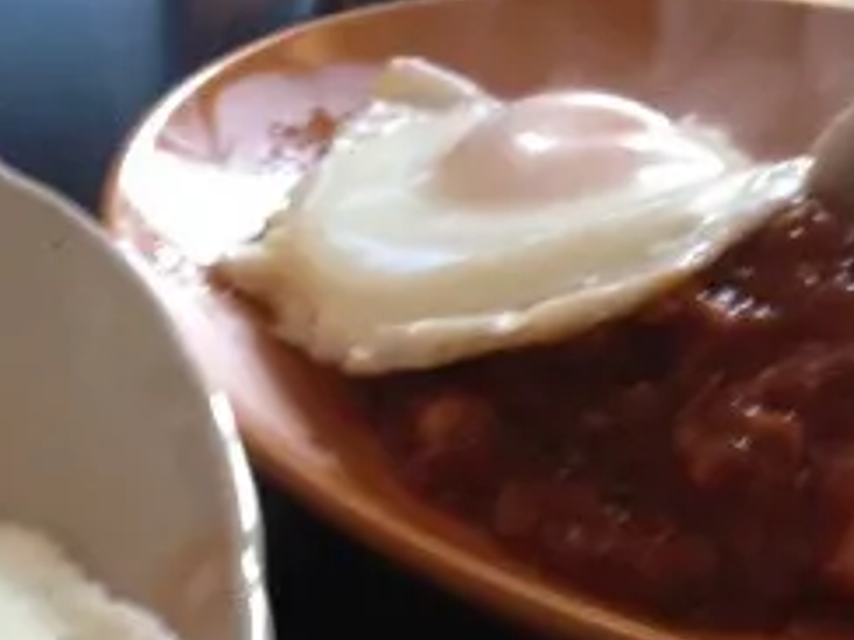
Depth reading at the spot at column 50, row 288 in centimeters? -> I'd say 42.9 cm.
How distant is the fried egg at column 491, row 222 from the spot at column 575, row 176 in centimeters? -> It's about 1.5 cm.
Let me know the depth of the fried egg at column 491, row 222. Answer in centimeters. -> Estimated at 51.3 cm.
